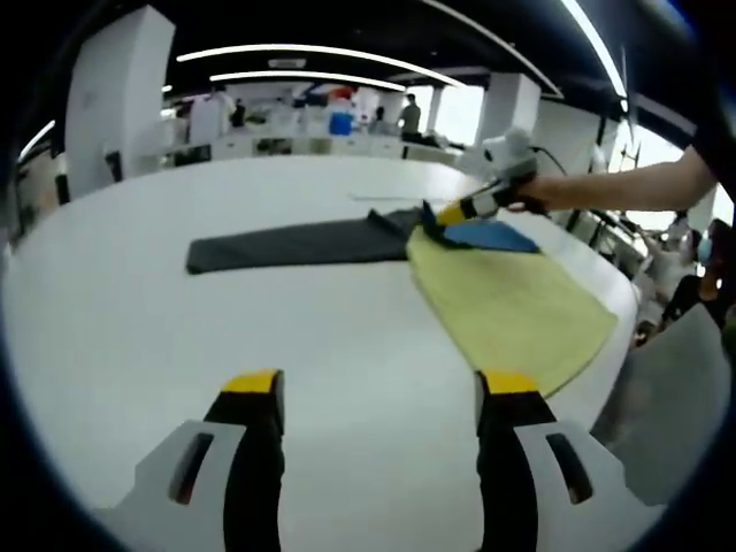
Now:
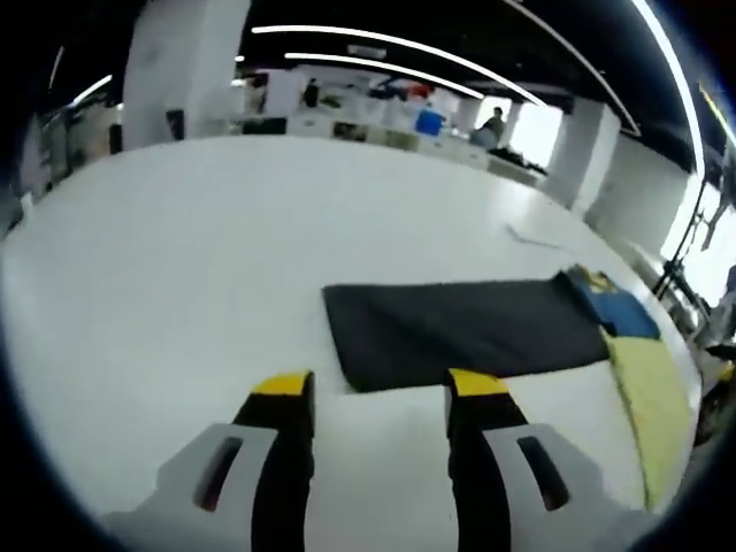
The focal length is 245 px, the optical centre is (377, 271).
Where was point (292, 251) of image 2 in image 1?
[183, 232]
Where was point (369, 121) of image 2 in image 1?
[284, 133]
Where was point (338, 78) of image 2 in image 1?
[263, 94]
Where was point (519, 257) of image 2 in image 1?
[339, 210]
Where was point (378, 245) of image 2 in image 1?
[228, 221]
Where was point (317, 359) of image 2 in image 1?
[180, 267]
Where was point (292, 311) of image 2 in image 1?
[175, 254]
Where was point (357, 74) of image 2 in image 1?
[281, 86]
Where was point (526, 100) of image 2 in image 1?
[446, 85]
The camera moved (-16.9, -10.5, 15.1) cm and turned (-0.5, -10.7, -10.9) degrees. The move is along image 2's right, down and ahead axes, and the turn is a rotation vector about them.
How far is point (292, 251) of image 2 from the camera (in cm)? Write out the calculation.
Match in image 1: (183, 232)
Lens distortion: too large to triangulate
Depth by eye ≈ 21.6 cm
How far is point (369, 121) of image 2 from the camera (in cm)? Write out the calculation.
Match in image 1: (284, 133)
Lens distortion: too large to triangulate
Depth by eye ≈ 189.1 cm
